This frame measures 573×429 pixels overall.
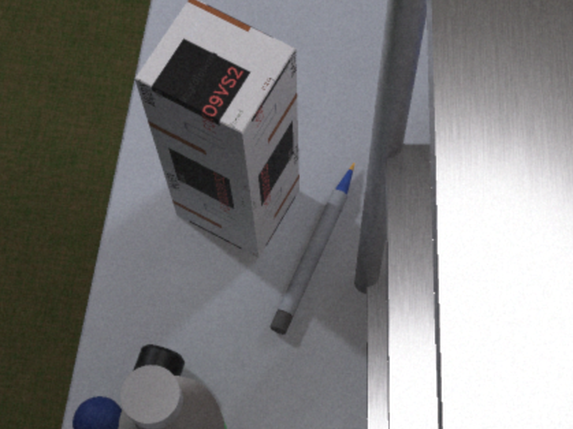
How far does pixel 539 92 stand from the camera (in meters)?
0.375

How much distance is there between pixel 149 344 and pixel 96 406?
0.054m

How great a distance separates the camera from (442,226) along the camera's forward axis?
360mm

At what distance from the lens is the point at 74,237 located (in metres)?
1.758

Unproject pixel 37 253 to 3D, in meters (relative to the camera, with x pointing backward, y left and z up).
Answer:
(-1.750, 0.362, -0.057)

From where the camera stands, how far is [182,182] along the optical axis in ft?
2.639

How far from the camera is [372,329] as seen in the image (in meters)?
0.836

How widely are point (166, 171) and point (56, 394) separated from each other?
0.950 m

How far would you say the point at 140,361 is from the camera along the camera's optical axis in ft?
2.683

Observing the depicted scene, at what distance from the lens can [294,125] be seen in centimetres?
77.1

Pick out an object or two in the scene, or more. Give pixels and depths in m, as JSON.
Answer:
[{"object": "ball", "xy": [97, 421], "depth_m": 0.801}, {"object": "box", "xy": [224, 123], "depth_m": 0.664}, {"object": "marker", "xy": [312, 256], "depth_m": 0.861}]

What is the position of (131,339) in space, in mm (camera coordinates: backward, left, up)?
(-855, 110, -89)

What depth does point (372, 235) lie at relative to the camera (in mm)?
743

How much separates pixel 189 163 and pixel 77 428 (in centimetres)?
19.8
